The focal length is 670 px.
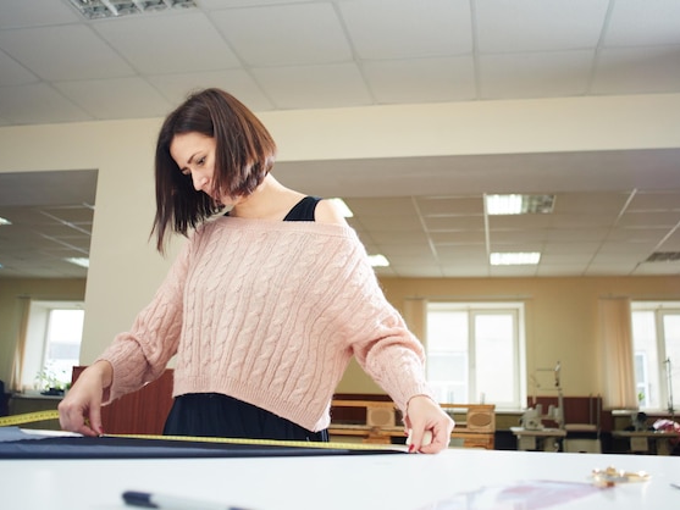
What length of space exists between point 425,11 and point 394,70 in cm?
64

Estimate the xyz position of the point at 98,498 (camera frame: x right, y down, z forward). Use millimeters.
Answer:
(-205, 207, 574)

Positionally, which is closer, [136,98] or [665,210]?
[136,98]

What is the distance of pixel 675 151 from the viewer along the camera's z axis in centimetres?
422

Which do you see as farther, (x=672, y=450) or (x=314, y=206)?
(x=672, y=450)

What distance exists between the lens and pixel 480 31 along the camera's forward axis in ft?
11.9

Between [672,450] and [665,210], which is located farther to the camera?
[672,450]

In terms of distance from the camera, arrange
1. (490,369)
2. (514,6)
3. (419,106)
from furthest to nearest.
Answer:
(490,369), (419,106), (514,6)

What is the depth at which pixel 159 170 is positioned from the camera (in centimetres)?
136

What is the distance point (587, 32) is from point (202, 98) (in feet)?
9.78

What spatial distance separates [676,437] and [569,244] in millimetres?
3097

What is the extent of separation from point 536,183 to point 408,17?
6.14 feet

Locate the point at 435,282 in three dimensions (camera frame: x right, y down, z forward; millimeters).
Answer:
(1607, 463, 11289)

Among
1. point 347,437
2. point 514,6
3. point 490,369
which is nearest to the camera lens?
point 514,6

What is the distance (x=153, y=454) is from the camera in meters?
0.83

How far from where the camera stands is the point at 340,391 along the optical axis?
1143 cm

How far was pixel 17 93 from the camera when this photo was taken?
465cm

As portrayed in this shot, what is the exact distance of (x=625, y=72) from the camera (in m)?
4.03

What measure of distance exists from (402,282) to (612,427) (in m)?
3.98

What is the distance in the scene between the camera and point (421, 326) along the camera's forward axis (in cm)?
1113

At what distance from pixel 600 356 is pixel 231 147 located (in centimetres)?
1045

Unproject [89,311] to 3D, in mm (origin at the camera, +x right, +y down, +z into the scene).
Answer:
(-1767, 401, 4780)

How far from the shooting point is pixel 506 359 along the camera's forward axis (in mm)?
11264
